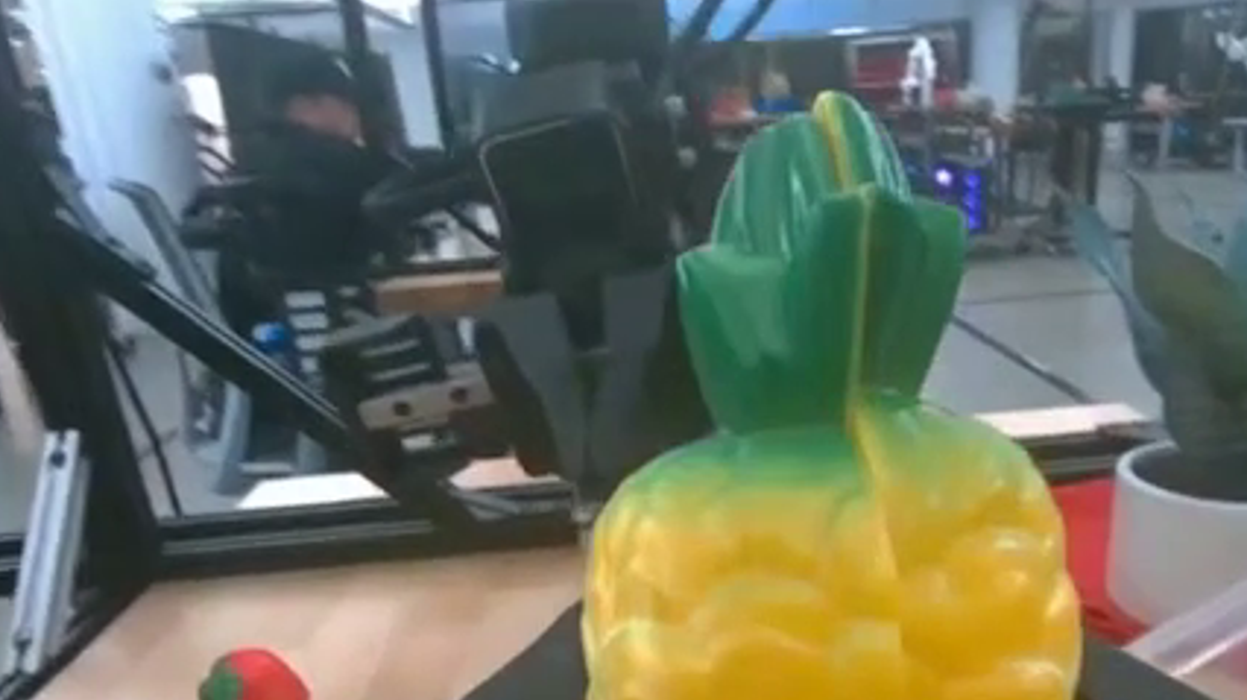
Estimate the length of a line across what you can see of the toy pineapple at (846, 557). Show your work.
Actual size ≈ 4.1 cm
Endpoints: (589, 557), (1064, 557)
Size in pixels = 1064 - 589 = 475 px
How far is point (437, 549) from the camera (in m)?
0.64
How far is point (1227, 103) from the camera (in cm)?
459.1
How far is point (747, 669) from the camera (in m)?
0.07
